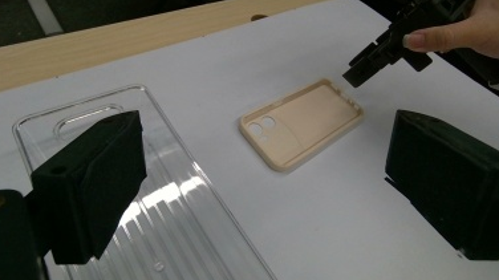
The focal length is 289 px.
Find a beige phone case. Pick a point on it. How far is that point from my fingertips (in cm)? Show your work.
Where the fingertips would meet: pixel (273, 130), depth ≈ 11.2 cm
Beige phone case: pixel (303, 124), depth ≈ 36.4 cm
Ahead = object depth - fingertip depth = 36.4 - 11.2 = 25.2 cm
Right of the fingertips ≈ 6.0 cm
Down from the fingertips ≈ -0.3 cm
Distance = √(ahead² + right² + down²) = √(25.2² + 6.0² + (-0.3)²) = 25.9 cm
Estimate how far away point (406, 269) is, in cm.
27.8
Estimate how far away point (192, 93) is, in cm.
35.4
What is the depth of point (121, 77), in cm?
34.3
